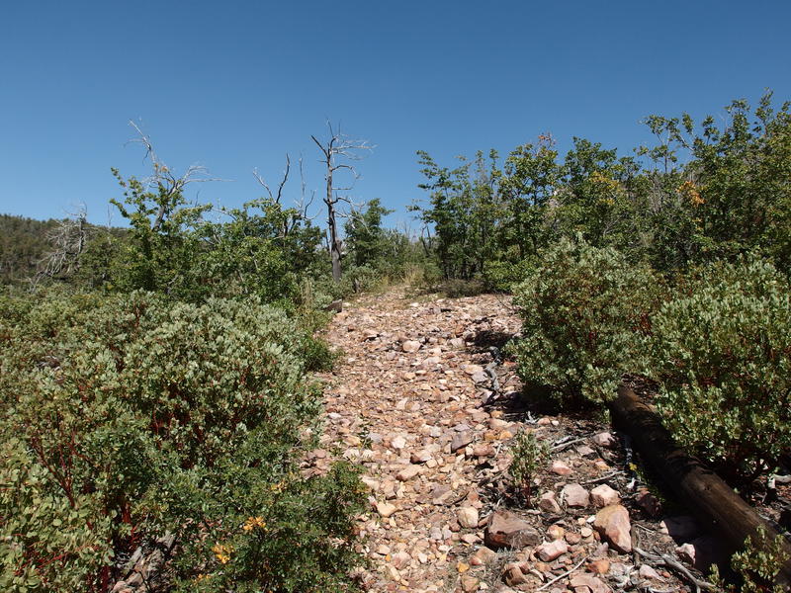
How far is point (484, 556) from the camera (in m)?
3.477
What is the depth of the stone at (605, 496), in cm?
374.2
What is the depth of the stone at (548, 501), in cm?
380.2
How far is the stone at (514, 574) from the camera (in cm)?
317.4
